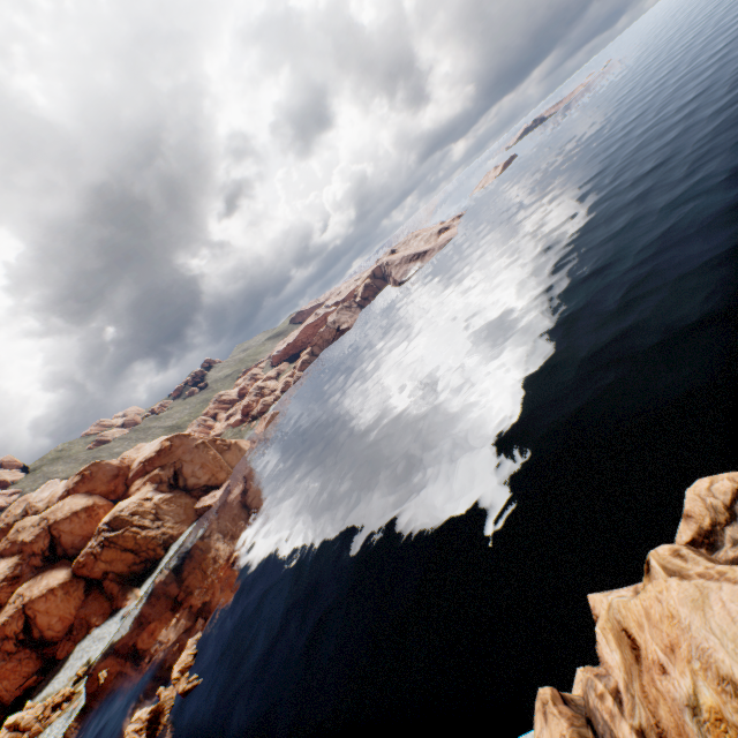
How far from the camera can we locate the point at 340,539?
138ft

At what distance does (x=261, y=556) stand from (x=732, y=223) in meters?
67.5

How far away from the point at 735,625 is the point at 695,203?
179ft

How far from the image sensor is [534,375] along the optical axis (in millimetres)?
39781

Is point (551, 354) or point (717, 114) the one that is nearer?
point (551, 354)

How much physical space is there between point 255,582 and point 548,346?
47.2 metres

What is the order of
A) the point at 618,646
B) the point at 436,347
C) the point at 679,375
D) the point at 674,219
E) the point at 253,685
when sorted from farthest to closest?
the point at 436,347
the point at 674,219
the point at 253,685
the point at 679,375
the point at 618,646

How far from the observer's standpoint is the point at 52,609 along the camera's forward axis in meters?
78.6

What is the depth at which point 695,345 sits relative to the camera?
28297mm

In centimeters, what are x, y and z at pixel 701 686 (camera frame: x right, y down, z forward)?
(513, 490, 569)

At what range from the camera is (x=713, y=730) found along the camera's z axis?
545 cm

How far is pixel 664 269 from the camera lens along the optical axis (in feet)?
124

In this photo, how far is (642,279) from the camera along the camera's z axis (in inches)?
1539

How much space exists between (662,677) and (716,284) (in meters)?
37.1

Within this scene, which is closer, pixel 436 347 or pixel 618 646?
pixel 618 646

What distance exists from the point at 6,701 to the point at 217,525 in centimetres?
5350

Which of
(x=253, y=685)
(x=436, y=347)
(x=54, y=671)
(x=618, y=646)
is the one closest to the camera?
(x=618, y=646)

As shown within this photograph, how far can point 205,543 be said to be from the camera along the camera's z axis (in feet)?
244

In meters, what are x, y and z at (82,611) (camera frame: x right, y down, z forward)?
(-61.20, 51.84, 78.81)

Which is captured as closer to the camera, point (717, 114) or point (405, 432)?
point (405, 432)

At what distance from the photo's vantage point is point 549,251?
63.1 m

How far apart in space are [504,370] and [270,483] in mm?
52115

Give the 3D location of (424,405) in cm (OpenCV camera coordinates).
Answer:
(796, 517, 5253)
